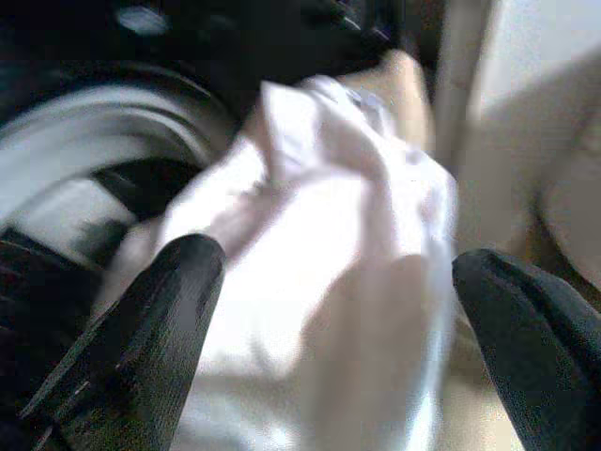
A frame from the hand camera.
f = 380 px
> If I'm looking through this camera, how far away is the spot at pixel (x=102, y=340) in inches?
approximately 2.5 in
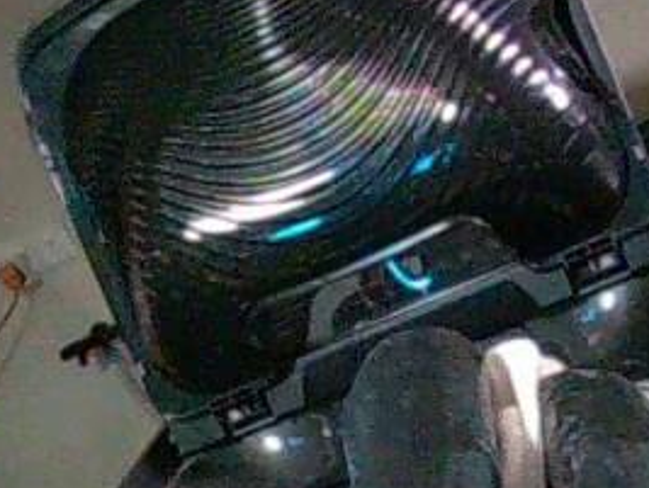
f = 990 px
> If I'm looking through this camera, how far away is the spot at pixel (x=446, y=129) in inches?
approximately 29.2 in
